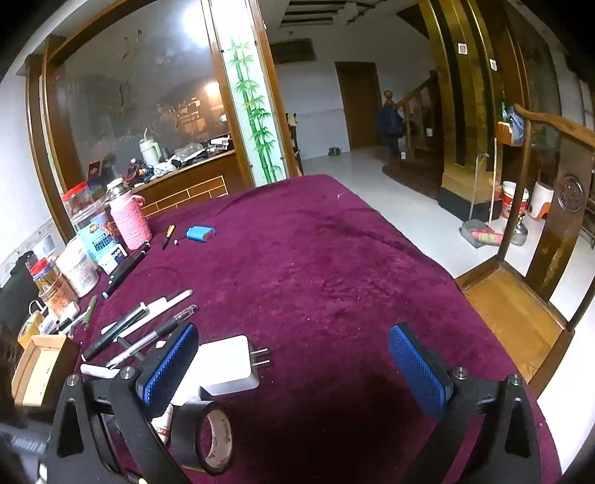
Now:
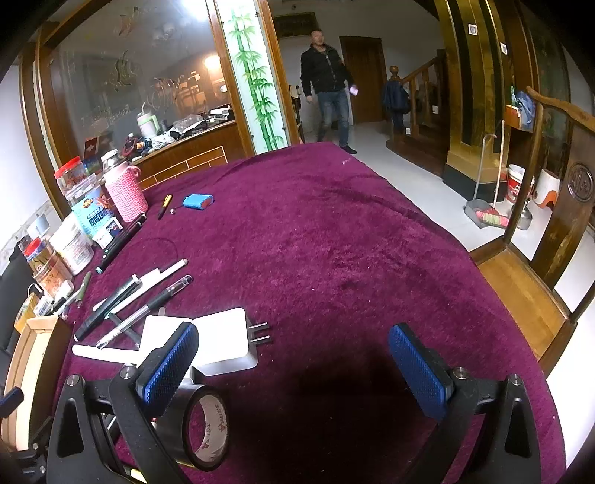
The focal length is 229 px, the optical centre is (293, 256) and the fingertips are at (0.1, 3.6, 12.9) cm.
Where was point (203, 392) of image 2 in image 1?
[210, 408]
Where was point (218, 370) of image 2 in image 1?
[223, 390]
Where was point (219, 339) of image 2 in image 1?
[224, 362]
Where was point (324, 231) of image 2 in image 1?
[318, 264]
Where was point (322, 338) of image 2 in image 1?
[317, 361]
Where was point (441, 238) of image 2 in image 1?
[427, 267]
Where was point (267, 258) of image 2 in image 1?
[266, 290]
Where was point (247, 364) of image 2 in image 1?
[250, 384]
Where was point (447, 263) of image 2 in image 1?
[431, 291]
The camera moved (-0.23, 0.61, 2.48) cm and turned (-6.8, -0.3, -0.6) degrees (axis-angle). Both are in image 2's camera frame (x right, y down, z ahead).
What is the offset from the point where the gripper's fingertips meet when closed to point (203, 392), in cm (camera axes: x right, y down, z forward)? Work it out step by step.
Match in image 1: (210, 408)
Lens distortion: too large to triangulate
Estimated depth ≈ 10.7 cm
Right of the camera ≈ -5.2 cm
Down from the camera ≈ 7.8 cm
Offset = (right, down, depth) - fingertips = (-5.2, 7.8, 10.7) - (0.1, 3.6, 12.9) = (-5.3, 4.2, -2.2) cm
Between the fingers? no
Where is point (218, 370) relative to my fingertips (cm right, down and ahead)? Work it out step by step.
Match in image 1: (223, 390)
Lens distortion: too large to triangulate
Estimated depth ≈ 15.1 cm
Right of the camera ≈ -5.7 cm
Down from the camera ≈ 8.6 cm
Offset = (right, down, depth) - fingertips = (-5.7, 8.6, 15.1) - (0.1, 3.6, 12.9) = (-5.8, 5.0, 2.2) cm
Between the fingers? no
